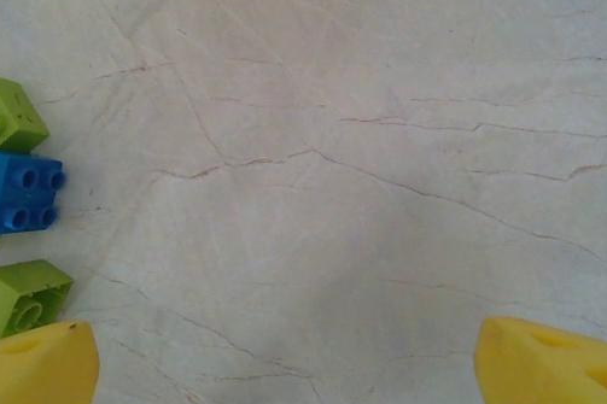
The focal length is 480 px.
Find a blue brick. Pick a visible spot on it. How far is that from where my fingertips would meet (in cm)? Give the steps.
Where the fingertips would meet: pixel (284, 344), depth ≈ 9.3 cm
Blue brick: pixel (7, 188), depth ≈ 18.4 cm
Ahead = object depth − fingertip depth = 18.4 − 9.3 = 9.1 cm
Right of the fingertips ≈ -10.7 cm
Down from the fingertips ≈ -2.6 cm
Straight-line distance = √(ahead² + right² + down²) = √(9.1² + (-10.7)² + (-2.6)²) = 14.3 cm
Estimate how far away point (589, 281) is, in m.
0.159
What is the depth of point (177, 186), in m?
0.197
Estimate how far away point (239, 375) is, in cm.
18.6
